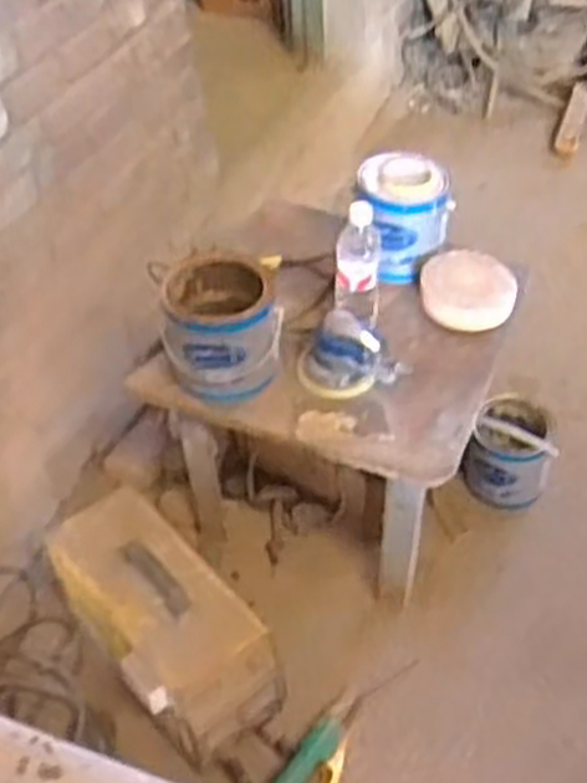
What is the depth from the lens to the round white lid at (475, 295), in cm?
158.0
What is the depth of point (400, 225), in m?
1.56
